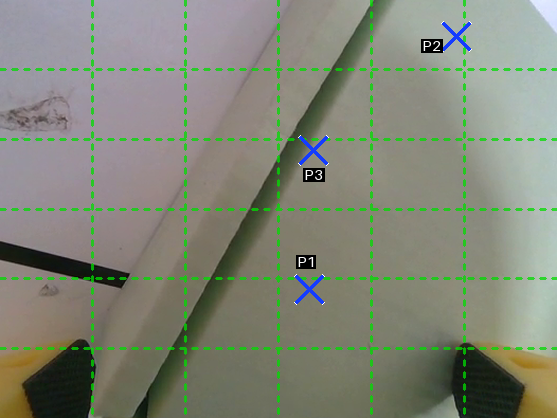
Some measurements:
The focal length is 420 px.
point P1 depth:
8.0 centimeters
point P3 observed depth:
7.4 centimeters
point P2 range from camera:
8.2 centimeters
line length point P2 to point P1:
5.7 centimeters
